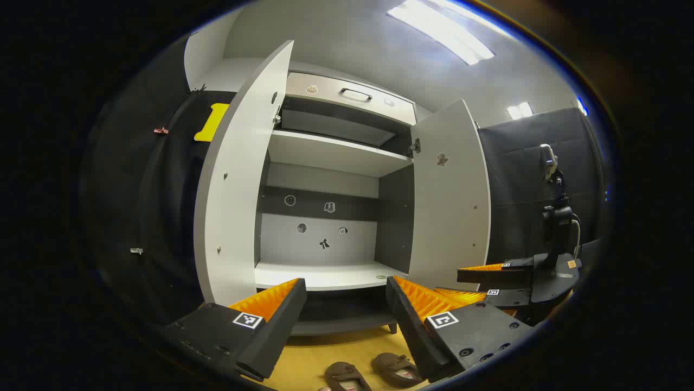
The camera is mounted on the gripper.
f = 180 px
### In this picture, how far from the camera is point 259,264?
525 millimetres

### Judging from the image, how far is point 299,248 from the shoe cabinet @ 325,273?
186 millimetres

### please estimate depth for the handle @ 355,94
516 millimetres

